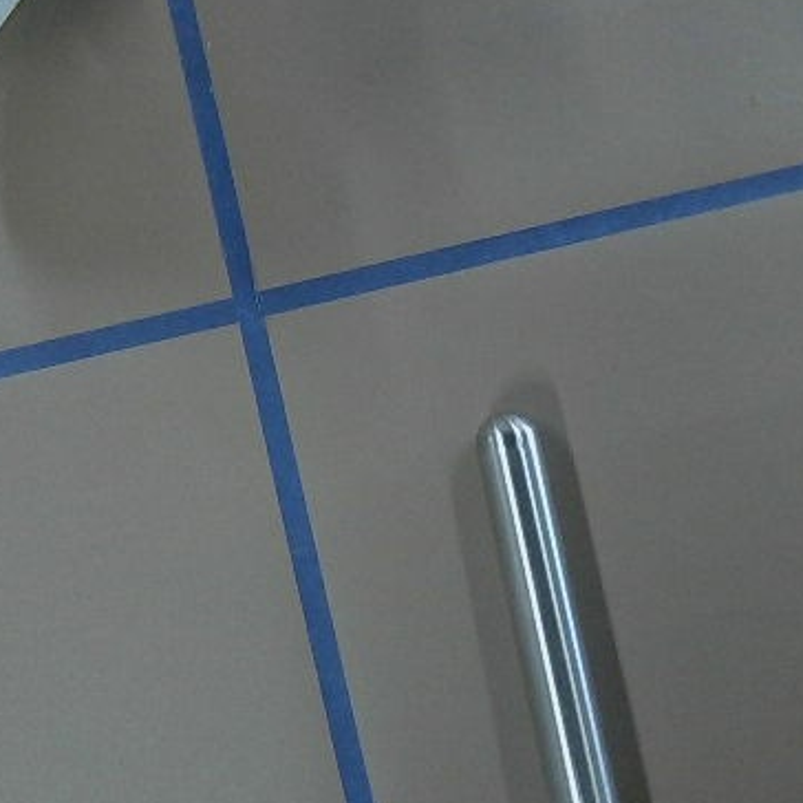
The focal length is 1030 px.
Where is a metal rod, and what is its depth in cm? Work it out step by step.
Position in the image: (512, 459)
Edge pixels: (524, 661), (582, 648)
Span in the image = √((582 − 524)² + (661 − 648)²) = 59 px
True span ≈ 2.1 cm
Depth = focal length × true span ÷ span in the image = 1030 × 2.1 ÷ 59 = 36.7 cm
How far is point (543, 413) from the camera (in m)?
0.386
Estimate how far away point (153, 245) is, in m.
0.388
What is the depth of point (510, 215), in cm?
39.0
